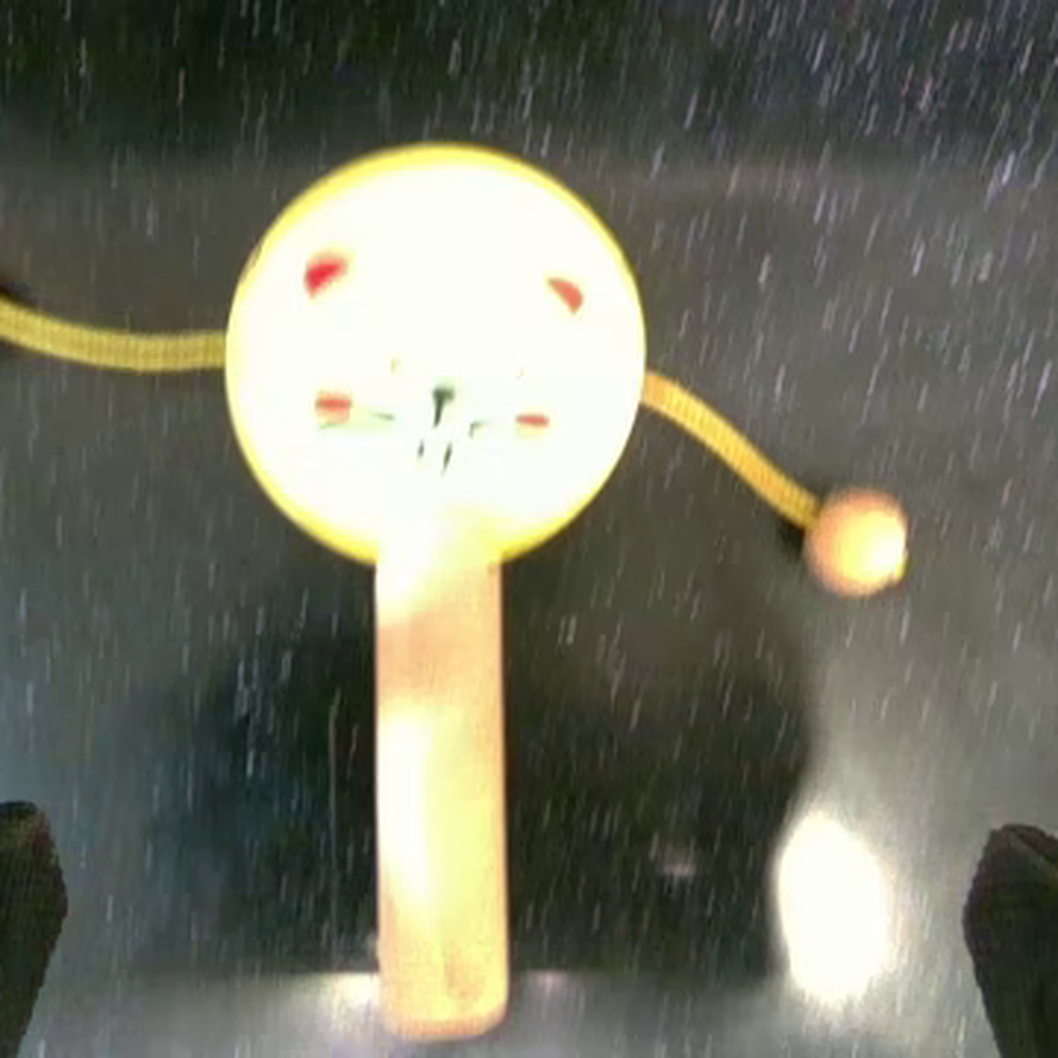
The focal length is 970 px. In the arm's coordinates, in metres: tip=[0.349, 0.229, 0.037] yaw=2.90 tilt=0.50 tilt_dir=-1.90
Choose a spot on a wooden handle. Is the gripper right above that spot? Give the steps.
Wooden handle: pixel (439, 794)
Going straight down, the gripper lands at: (513, 797)
Offset right in the picture: about -0.008 m
Offset up in the picture: about 0.001 m
Picture right, in the arm's axes = (cos(yaw), sin(yaw)) = (cos(2.90), sin(2.90)) = (-0.971, 0.239)
Picture up, in the arm's axes = (-sin(yaw), cos(yaw)) = (-0.239, -0.971)
Move = offset right * picture right + offset up * picture up = -0.008 * (-0.971, 0.239) + 0.001 * (-0.239, -0.971) = (0.008, -0.003) m
New position = tip + move = (0.349, 0.229) + (0.008, -0.003) = (0.357, 0.226) m
Distance to move = sqrt(0.008^2 + (-0.003)^2) = 0.009 m
Lined up (within 0.02 m)? 0.009 < 0.02, so yes
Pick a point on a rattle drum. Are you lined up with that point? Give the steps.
Rattle drum: pixel (436, 365)
Going straight down, the gripper lands at: (513, 797)
Offset right in the picture: about -0.010 m
Offset up in the picture: about 0.051 m
Picture right, in the arm's axes = (cos(yaw), sin(yaw)) = (cos(2.90), sin(2.90)) = (-0.971, 0.239)
Picture up, in the arm's axes = (-sin(yaw), cos(yaw)) = (-0.239, -0.971)
Move = offset right * picture right + offset up * picture up = -0.010 * (-0.971, 0.239) + 0.051 * (-0.239, -0.971) = (-0.002, -0.052) m
New position = tip + move = (0.349, 0.229) + (-0.002, -0.052) = (0.347, 0.177) m
Distance to move = sqrt((-0.002)^2 + (-0.052)^2) = 0.052 m
Lined up (within 0.02 m)? 0.052 >= 0.02, so no
